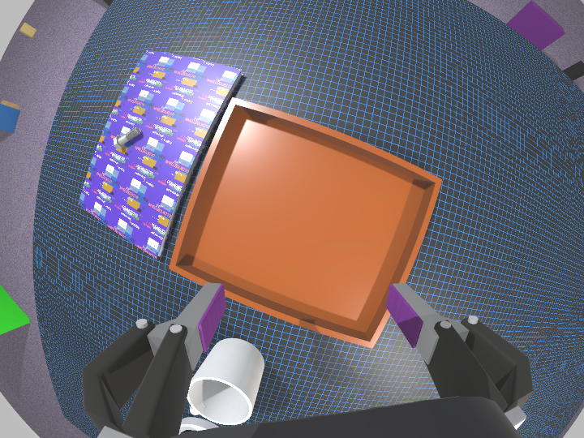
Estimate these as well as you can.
Has the mug at 231,370 got more than 100 mm of space between it and the camera? Reply YES or NO.
Answer:
YES
Find the depth of the surface at 112,67.
Answer:
265 mm
So how far away from us is the tray at 304,222 in this picture?
Answer:
254 mm
How far apart, point to point, are the tray at 304,222 and the mug at 231,370?
Answer:
167 mm
How far is the surface at 192,35 from me, looking through this camera?
Answer:
258 mm
need distance the bolt at 126,138 to the book at 162,148
Answer:
54 mm
Give the 3D distance separating the surface at 359,53 and the surface at 358,250.
Answer:
237 mm
